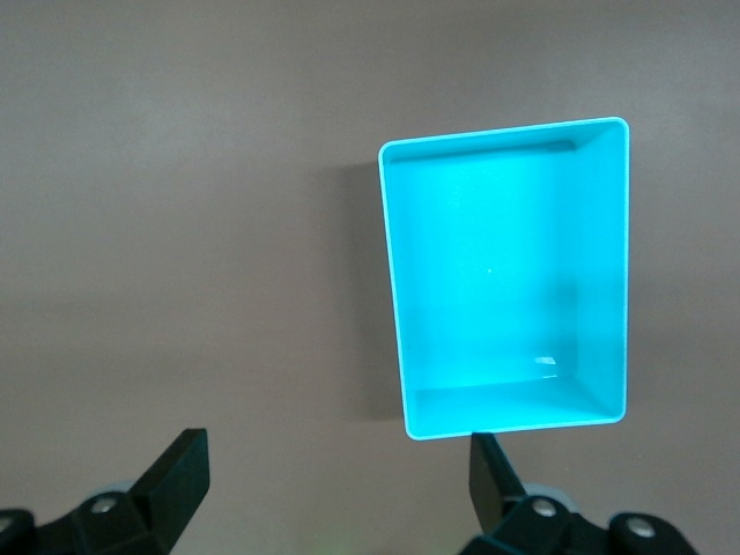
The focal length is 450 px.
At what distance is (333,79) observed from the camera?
51.6 cm

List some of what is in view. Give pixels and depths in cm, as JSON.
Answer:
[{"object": "bin", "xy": [509, 279], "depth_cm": 55.6}]

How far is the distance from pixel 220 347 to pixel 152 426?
155 mm

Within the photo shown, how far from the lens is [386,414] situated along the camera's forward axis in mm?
597

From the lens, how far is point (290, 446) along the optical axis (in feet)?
2.00

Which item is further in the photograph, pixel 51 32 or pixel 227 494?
pixel 227 494

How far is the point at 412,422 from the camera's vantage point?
49.8 centimetres

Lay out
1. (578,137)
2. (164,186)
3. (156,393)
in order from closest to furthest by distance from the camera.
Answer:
(578,137) → (164,186) → (156,393)

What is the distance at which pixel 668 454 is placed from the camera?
0.60 meters

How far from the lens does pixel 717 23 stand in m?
0.49

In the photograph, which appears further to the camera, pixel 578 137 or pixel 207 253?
pixel 207 253

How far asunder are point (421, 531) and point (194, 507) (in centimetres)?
58.3

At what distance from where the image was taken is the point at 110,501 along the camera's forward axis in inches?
4.22

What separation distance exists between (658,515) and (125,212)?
819mm

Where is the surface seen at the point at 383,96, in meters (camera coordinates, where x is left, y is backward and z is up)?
(-0.012, -0.519, 0.213)

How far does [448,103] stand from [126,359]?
0.52 m

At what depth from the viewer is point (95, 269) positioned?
568 millimetres

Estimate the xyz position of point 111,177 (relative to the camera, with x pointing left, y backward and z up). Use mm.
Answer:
(321, -545, 125)
